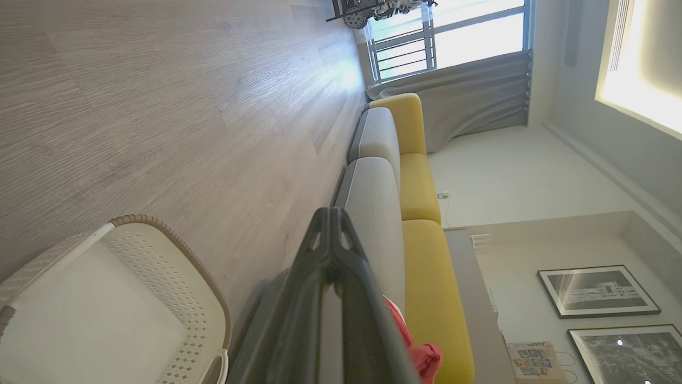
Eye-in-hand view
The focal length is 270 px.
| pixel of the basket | 171,289 |
